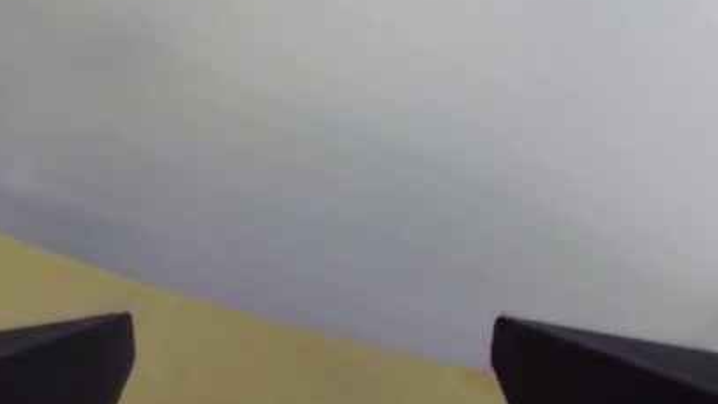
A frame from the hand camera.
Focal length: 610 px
The surface at [92, 187] lies at roughly 53.4 centimeters from the camera.
Relative to the camera, the surface at [401, 390] sits at a depth of 51.4 centimeters.
Of the pair the surface at [48, 258] and the surface at [463, 145], the one farther out is the surface at [463, 145].
The estimated depth of the surface at [103, 172] from the camera is 52.3 centimeters.
In the real scene, the surface at [463, 145] and the surface at [500, 97] are separated by 5.7 centimeters, point to point.
The depth of the surface at [249, 216] is 57.6 centimeters.
The surface at [500, 97] sits 51.9 centimeters from the camera.
Straight-line distance, the surface at [401, 390] to the surface at [48, 258]: 31.2 centimeters.
